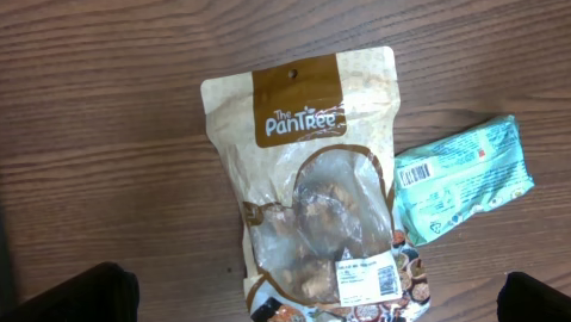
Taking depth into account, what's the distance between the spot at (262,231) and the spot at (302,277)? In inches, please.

1.9 inches

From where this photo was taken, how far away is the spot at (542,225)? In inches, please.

13.4 inches

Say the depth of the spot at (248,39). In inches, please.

12.5 inches

